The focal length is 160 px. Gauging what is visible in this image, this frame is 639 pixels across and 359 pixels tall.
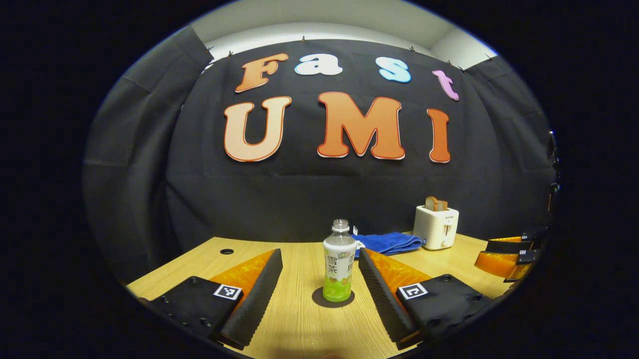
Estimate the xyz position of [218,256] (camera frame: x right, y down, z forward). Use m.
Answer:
(-0.338, 0.285, 0.409)

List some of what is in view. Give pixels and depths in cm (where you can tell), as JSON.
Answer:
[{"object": "water bottle", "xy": [339, 263]}, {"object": "coaster", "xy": [321, 300], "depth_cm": 24.5}]

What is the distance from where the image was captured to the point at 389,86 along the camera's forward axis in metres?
0.578

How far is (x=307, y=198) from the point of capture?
0.579 meters

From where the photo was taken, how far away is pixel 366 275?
0.109m

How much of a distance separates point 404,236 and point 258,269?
1.954 feet

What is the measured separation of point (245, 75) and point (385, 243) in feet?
3.631

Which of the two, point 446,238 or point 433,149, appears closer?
point 446,238

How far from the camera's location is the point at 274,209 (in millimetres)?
581

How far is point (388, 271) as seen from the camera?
0.089 m

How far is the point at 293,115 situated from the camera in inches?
22.39

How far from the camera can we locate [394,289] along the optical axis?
0.210 feet

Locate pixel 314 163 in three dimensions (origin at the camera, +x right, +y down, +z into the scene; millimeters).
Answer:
(-16, -78, 565)

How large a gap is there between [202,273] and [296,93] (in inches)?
31.77

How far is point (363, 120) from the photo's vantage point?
1.829 feet

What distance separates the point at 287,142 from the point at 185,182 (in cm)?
52.6

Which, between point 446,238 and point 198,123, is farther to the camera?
point 198,123
